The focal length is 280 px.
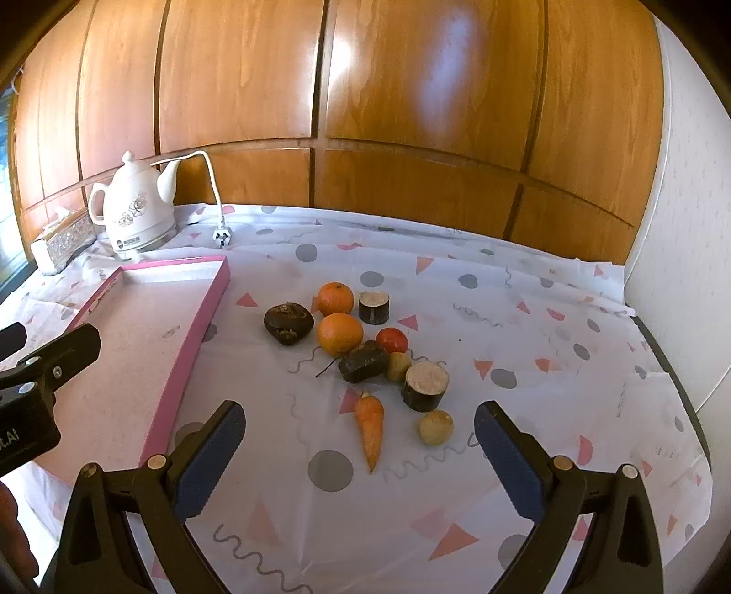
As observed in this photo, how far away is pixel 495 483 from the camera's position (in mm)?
163

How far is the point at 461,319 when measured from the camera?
0.32 meters

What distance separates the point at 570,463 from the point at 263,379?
21.8 cm

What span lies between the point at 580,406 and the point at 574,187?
448 mm

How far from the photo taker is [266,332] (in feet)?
0.88

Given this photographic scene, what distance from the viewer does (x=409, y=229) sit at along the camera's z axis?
489 millimetres

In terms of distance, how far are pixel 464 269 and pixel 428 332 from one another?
0.14 m

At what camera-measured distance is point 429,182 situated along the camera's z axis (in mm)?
453

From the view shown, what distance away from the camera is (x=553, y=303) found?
36.8 cm

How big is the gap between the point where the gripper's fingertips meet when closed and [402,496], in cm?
8.9

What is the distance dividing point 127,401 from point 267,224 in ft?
1.29

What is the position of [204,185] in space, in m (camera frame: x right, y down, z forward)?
(-0.323, -0.279, 0.479)

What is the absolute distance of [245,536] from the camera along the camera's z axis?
121 mm

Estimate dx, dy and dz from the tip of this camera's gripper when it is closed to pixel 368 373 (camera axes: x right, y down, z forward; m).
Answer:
(0.006, 0.006, 0.086)

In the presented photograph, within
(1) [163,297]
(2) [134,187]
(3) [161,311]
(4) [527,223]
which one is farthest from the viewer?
(4) [527,223]

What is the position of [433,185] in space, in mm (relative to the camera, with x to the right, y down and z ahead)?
(135, -240, 456)

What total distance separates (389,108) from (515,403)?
46.8cm

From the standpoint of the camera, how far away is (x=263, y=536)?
124 mm

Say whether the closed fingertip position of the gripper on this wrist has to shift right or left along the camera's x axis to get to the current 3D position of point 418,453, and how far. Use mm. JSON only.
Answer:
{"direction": "right", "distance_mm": 42}

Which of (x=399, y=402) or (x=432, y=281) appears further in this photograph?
(x=432, y=281)

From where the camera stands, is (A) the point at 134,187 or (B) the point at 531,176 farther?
(B) the point at 531,176

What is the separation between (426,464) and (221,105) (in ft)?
2.06

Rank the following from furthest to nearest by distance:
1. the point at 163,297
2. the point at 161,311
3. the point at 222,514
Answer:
1. the point at 163,297
2. the point at 161,311
3. the point at 222,514

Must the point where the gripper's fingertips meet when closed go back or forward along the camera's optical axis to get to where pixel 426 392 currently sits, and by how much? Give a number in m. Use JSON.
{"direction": "forward", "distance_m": 0.074}

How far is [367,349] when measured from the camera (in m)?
0.22

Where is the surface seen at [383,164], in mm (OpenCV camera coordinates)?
(43, -273, 444)

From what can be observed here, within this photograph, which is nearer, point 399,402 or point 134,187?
point 399,402
